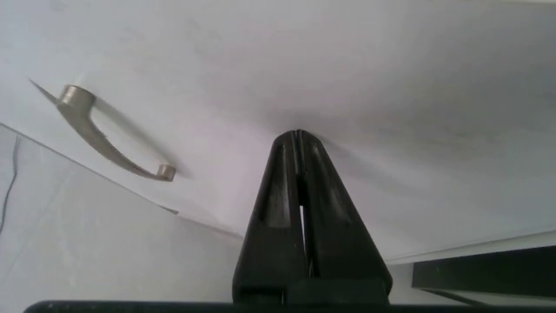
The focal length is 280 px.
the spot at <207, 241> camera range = 87.9 centimeters
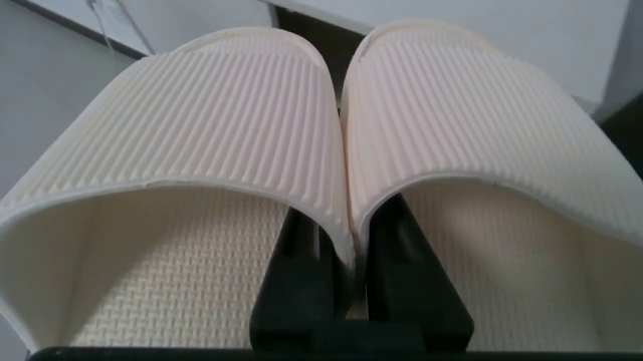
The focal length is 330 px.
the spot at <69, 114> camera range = 133.7 centimeters
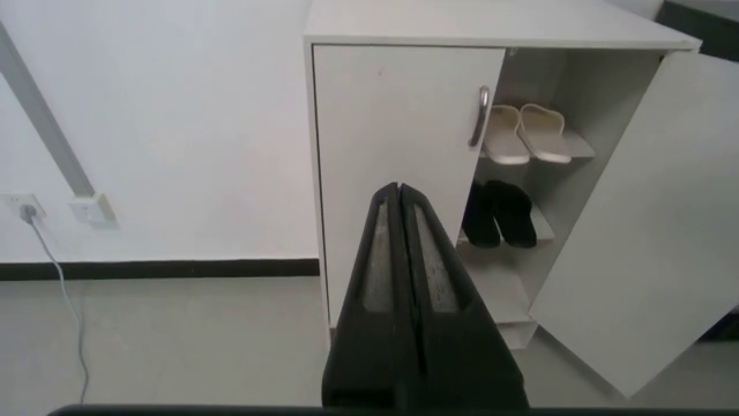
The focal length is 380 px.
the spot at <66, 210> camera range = 100.9 centimeters
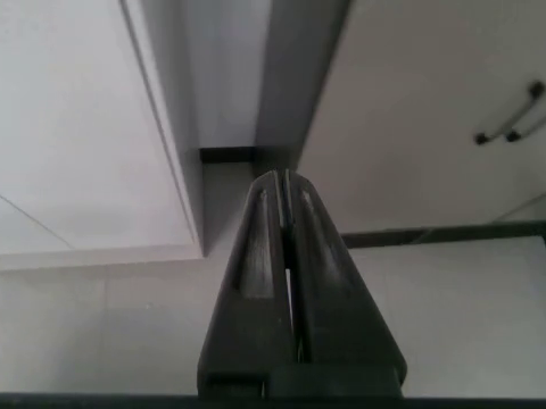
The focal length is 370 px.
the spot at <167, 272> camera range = 100.2 centimeters
